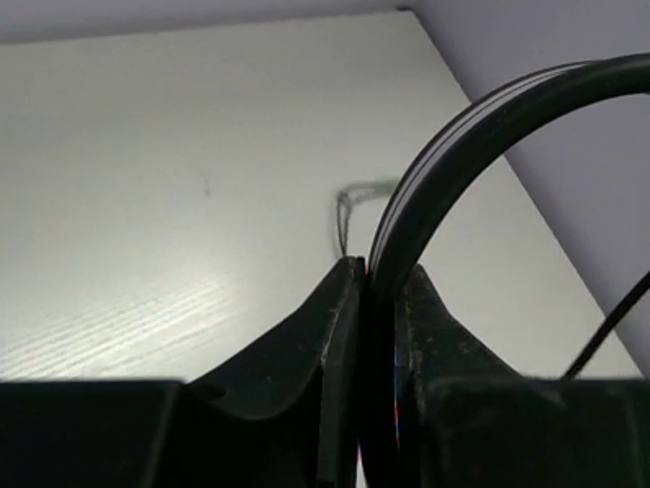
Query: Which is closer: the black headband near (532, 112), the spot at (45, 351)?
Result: That would be the black headband near (532, 112).
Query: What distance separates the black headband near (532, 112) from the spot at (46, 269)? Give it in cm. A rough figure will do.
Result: Around 50 centimeters.
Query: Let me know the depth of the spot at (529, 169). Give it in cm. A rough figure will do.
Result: Looks like 90 centimeters.
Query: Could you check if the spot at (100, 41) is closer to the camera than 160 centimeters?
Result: yes
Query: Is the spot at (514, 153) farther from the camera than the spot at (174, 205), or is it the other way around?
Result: That would be the spot at (514, 153).
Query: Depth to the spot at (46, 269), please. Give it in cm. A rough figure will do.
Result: It's about 54 centimeters away.
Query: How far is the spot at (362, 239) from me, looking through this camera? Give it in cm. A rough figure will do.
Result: The camera is 71 centimeters from the spot at (362, 239).
